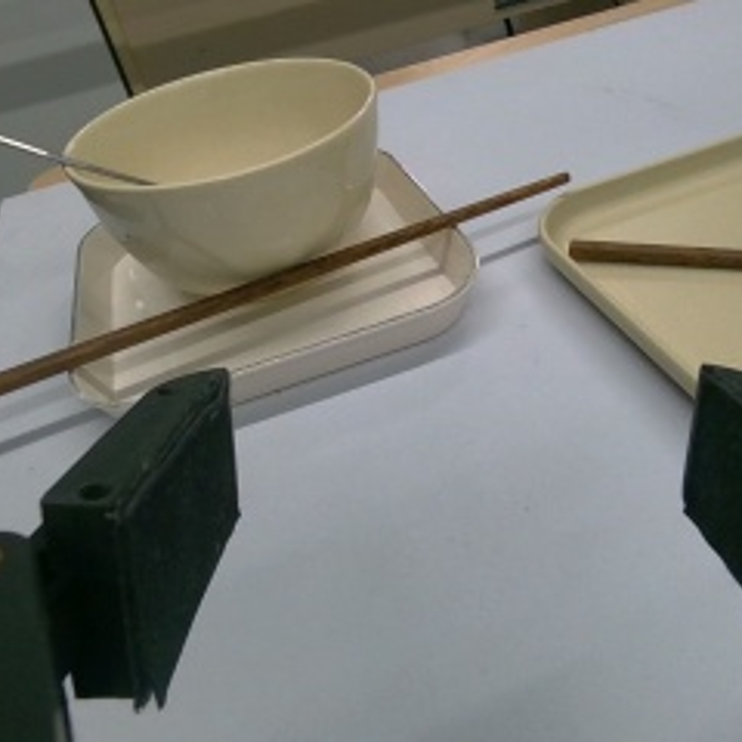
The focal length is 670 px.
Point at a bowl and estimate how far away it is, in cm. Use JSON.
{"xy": [248, 137], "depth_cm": 30.6}
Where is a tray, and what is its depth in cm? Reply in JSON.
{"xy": [267, 338], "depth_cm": 25.3}
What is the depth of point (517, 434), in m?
0.20
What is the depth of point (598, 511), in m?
0.18
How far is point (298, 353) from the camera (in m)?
0.22
